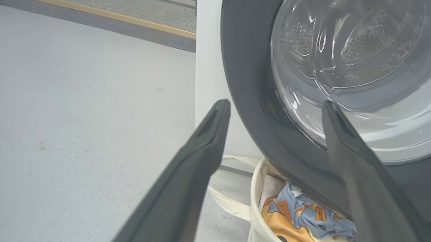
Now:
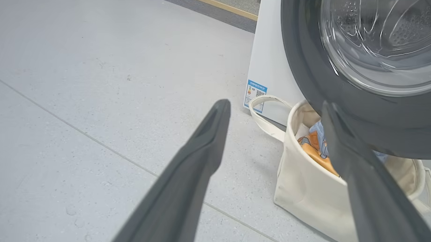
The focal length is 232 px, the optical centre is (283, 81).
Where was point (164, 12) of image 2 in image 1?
[83, 40]
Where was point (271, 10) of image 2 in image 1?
[211, 57]
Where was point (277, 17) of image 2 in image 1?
[220, 65]
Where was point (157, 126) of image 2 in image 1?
[88, 209]
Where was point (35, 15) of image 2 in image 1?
out of view
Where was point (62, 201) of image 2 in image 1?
out of view
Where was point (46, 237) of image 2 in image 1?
out of view
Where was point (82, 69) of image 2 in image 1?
out of view
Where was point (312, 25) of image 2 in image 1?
[264, 74]
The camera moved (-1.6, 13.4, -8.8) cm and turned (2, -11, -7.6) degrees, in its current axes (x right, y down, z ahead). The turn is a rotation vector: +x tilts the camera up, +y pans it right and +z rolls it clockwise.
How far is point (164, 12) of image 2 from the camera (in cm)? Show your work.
Match in image 1: (83, 40)
Lens distortion: too large to triangulate
Estimated depth ≈ 132.2 cm
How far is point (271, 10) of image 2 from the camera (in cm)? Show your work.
Match in image 1: (211, 57)
Lens distortion: small
Corrected for the turn = (211, 57) rotated by (-2, 11, 7.6) degrees = (261, 60)
Shift in y = 60 - 10 = 50 px
Pixels from centre = 60 - 81 = -21 px
Depth = (focal length · move down - pixels from centre · move ahead) / shift = (232 · 13.4 - (-21) · (-8.8)) / 50 = (3108.8 - 184.8) / 50 = 2924 / 50 = 58.5 cm
